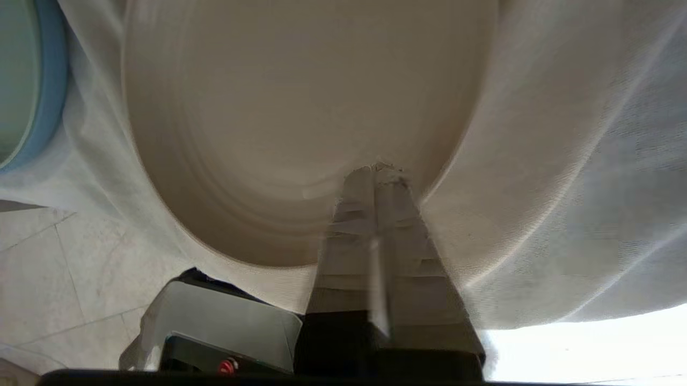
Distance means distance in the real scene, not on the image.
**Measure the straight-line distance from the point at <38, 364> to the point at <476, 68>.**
It's about 1775 mm.

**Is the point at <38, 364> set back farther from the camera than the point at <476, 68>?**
Yes.

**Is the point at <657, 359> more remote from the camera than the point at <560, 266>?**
Yes.

